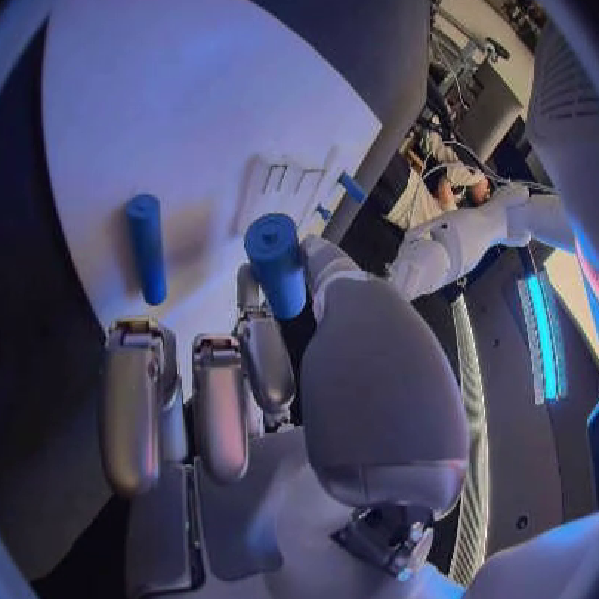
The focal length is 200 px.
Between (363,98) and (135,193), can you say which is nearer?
(135,193)

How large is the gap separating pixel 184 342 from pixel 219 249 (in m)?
0.088

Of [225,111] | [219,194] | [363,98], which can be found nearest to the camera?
[225,111]

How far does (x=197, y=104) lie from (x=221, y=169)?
0.038 metres

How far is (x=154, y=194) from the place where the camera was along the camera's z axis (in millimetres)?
75

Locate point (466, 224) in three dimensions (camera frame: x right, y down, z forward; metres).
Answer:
(0.352, -0.132, 0.325)

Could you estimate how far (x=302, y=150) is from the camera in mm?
157

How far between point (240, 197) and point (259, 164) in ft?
0.076

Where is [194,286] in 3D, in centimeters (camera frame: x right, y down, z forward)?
(-8.4, -0.9, 14.7)

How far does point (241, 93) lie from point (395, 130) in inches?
17.95

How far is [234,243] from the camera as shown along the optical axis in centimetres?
16.2

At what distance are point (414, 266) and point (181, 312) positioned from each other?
365 millimetres

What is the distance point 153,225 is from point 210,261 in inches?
3.19

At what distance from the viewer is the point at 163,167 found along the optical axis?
71mm

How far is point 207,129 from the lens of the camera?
0.079 m

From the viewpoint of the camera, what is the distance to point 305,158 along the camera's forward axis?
0.171 metres

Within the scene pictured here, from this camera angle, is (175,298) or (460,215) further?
(460,215)

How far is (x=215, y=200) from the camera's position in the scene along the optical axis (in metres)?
0.114

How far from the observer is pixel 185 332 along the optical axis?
17.1 centimetres

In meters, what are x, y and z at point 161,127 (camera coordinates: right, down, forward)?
(-0.056, -0.057, 0.059)

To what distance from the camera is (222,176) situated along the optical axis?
0.351 ft

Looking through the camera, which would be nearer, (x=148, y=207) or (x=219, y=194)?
(x=148, y=207)

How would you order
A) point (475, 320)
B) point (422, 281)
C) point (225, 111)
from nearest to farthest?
point (225, 111), point (422, 281), point (475, 320)
